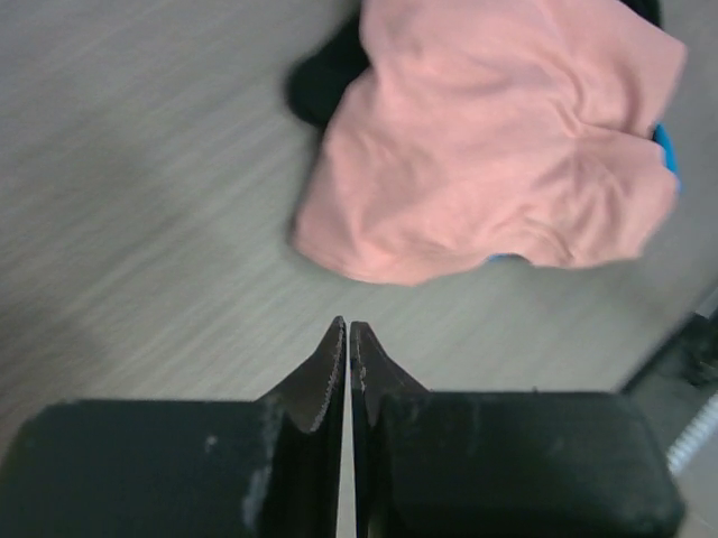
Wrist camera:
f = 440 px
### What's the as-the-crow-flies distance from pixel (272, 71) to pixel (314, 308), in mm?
That's roughly 168 mm.

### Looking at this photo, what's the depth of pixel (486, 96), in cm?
It's 27.3 cm away.

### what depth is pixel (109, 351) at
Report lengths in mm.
Roughly 279 mm from the viewpoint.

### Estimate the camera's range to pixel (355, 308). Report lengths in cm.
Somewhere near 33.8 cm.

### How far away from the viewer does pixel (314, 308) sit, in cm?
Around 32.7 cm.

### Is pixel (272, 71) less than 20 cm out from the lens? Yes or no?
No.

